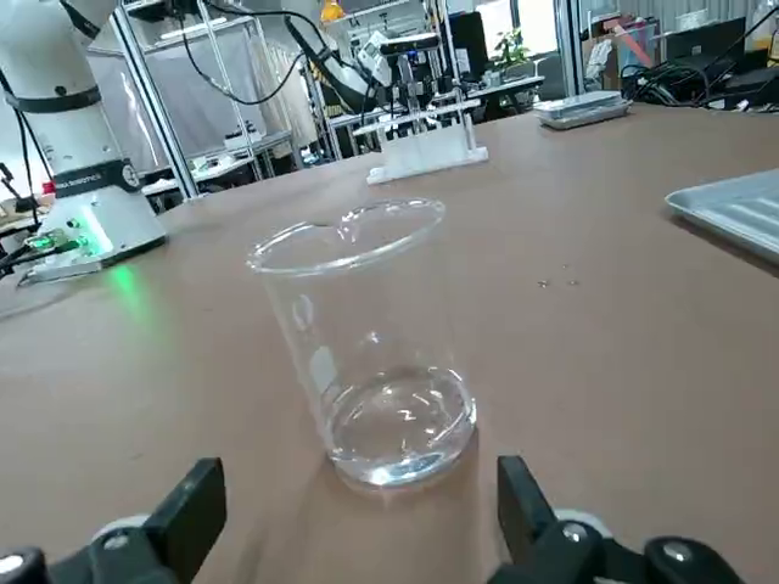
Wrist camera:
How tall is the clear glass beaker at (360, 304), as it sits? Approx. 92 mm
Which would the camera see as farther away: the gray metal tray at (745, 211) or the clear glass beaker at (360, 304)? The gray metal tray
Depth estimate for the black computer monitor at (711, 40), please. Approx. 1020 mm
